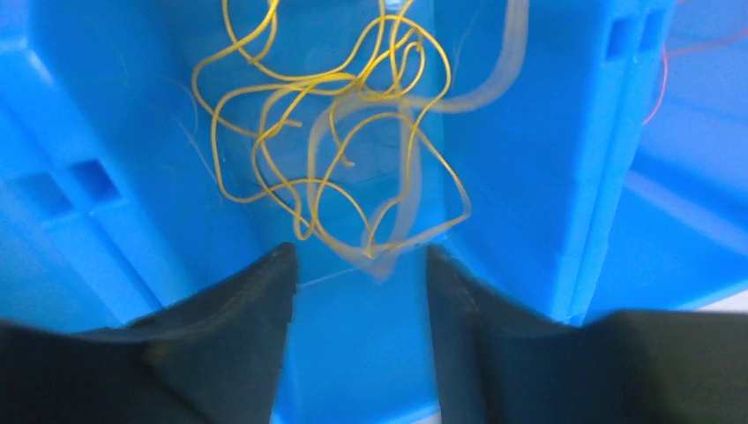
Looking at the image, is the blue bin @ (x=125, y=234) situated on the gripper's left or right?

left

